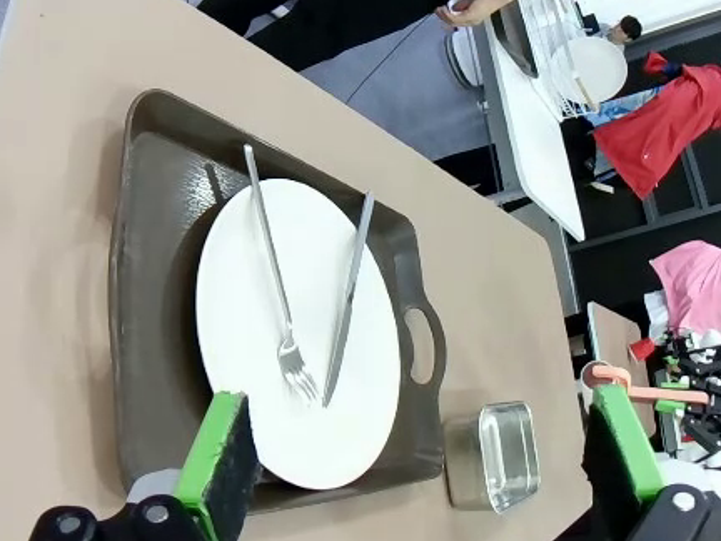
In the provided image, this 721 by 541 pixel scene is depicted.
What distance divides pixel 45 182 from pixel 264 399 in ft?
0.71

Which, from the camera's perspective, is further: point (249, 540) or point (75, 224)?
point (249, 540)

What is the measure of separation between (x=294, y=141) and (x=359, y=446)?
0.29 m

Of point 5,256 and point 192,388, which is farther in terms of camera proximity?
point 192,388

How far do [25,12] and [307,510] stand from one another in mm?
428

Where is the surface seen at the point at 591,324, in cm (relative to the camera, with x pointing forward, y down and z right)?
(197.2, 19.3, 78.8)

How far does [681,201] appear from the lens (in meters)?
4.04

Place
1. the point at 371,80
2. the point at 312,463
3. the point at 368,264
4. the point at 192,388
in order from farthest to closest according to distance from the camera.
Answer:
the point at 371,80, the point at 368,264, the point at 312,463, the point at 192,388

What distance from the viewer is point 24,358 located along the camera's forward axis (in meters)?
0.31

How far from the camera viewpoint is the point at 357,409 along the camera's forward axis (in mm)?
530

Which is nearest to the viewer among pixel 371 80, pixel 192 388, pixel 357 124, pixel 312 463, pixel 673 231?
pixel 192 388

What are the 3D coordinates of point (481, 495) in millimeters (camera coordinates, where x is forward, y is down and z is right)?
(628, 249, 129)

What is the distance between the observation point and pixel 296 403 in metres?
0.47

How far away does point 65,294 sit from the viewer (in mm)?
339

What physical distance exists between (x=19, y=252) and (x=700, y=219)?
14.828ft

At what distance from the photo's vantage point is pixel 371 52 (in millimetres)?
2735

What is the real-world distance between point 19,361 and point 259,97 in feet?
1.10

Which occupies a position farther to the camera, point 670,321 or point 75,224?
point 670,321

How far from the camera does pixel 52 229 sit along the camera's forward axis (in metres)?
0.34

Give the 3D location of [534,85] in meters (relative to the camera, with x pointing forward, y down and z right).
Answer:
(1.648, -0.533, 0.501)

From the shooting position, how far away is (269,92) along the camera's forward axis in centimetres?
55.7

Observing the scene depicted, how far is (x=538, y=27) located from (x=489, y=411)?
1.50m

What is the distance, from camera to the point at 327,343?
525mm
